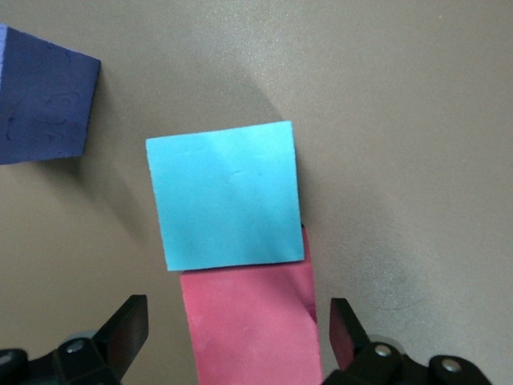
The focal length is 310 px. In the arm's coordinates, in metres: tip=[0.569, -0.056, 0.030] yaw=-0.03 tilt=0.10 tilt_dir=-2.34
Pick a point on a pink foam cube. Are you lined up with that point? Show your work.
Pink foam cube: pixel (250, 326)
Going straight down, the gripper lands at: (239, 313)
Error right in the picture ≈ 0.008 m
Error up in the picture ≈ 0.006 m, ignoring height (the point only appears below the landing spot because of the viewpoint)
Picture right, in the arm's axes = (cos(yaw), sin(yaw)) = (cos(-0.03), sin(-0.03)) = (1.000, -0.030)
Picture up, in the arm's axes = (-sin(yaw), cos(yaw)) = (0.030, 1.000)
Move = error right × picture right + error up × picture up = 0.008 × (1.000, -0.030) + 0.006 × (0.030, 1.000) = (0.008, 0.006) m
Target = tip + move = (0.569, -0.056) + (0.008, 0.006) = (0.577, -0.050) m
Distance to move = √(0.008² + 0.006²) = 0.010 m
Lined up (within 0.02 m)? 0.010 < 0.02, so yes
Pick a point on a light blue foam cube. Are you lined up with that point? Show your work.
Light blue foam cube: pixel (224, 197)
Going straight down, the gripper lands at: (239, 313)
Error right in the picture ≈ -0.001 m
Error up in the picture ≈ 0.067 m
Picture right, in the arm's axes = (cos(yaw), sin(yaw)) = (cos(-0.03), sin(-0.03)) = (1.000, -0.030)
Picture up, in the arm's axes = (-sin(yaw), cos(yaw)) = (0.030, 1.000)
Move = error right × picture right + error up × picture up = -0.001 × (1.000, -0.030) + 0.067 × (0.030, 1.000) = (0.001, 0.067) m
Target = tip + move = (0.569, -0.056) + (0.001, 0.067) = (0.570, 0.011) m
Distance to move = √(0.001² + 0.067²) = 0.067 m
Lined up (within 0.02 m)? 0.067 ≥ 0.02, so no
